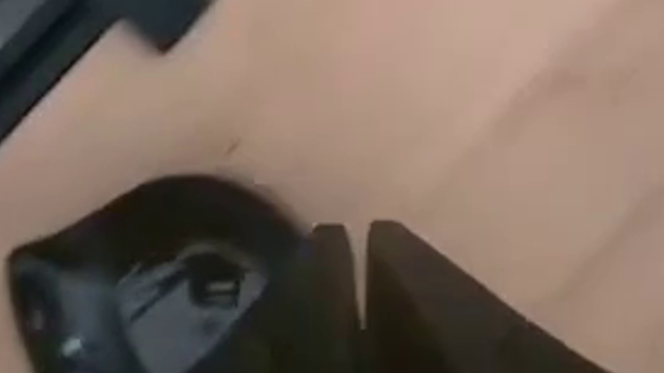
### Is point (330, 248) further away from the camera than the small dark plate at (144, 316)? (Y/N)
N.

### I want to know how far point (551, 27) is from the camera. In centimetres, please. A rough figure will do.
23

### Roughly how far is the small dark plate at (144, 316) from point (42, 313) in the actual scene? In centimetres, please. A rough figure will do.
3

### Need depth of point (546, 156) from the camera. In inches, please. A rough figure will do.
9

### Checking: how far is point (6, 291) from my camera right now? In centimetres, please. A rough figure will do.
23

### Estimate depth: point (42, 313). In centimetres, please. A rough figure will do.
22

